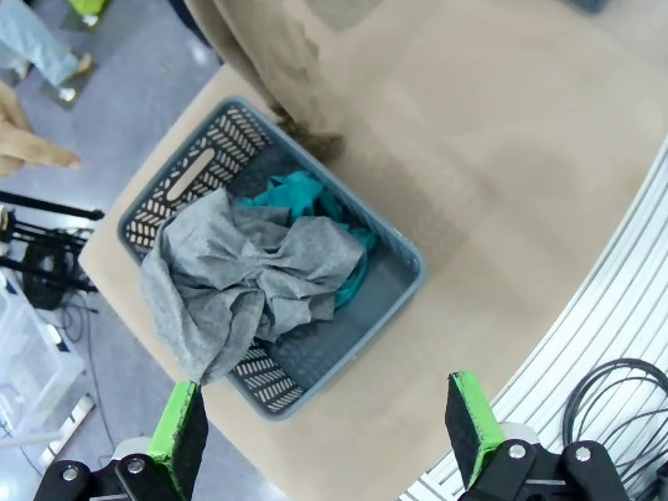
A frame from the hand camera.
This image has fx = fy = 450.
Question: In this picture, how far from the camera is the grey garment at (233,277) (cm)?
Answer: approx. 45 cm

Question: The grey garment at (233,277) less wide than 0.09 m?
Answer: no

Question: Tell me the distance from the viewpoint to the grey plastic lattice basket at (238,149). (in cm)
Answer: approx. 57 cm

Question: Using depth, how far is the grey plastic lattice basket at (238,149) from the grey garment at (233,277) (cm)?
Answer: approx. 20 cm

